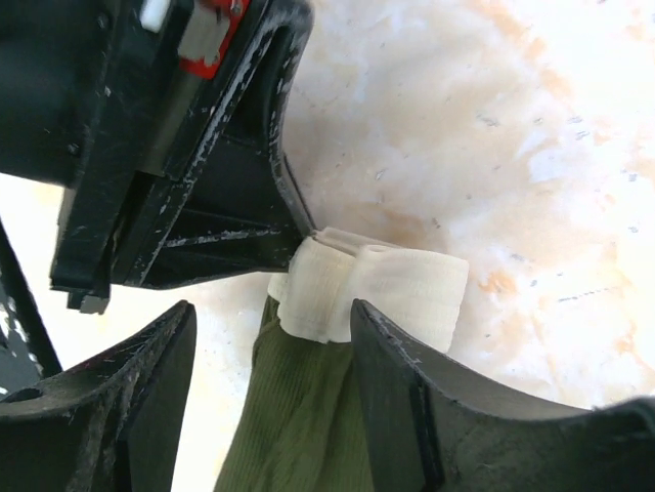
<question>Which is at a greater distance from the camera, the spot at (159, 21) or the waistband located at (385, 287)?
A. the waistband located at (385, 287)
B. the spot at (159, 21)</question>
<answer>A.</answer>
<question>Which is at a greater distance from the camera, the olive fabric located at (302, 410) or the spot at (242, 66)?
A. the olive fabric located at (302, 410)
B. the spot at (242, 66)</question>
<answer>A.</answer>
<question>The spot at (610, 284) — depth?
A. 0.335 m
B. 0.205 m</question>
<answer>B.</answer>
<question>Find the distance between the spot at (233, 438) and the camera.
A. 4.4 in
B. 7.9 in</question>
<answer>B.</answer>
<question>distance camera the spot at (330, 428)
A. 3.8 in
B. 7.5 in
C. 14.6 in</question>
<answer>B.</answer>
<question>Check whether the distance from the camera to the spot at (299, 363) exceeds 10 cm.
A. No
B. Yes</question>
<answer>B.</answer>
